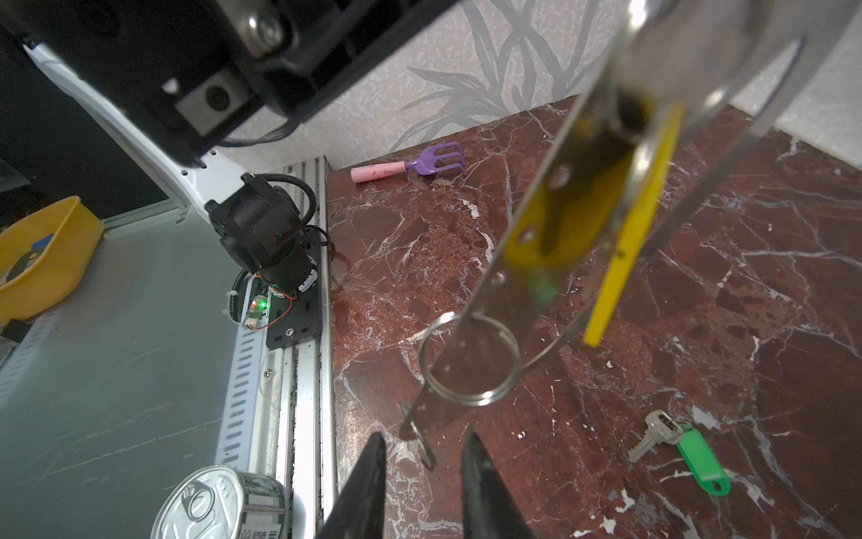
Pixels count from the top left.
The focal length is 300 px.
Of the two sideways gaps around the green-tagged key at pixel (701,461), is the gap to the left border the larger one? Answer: yes
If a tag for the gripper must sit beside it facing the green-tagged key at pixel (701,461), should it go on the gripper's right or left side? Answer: right
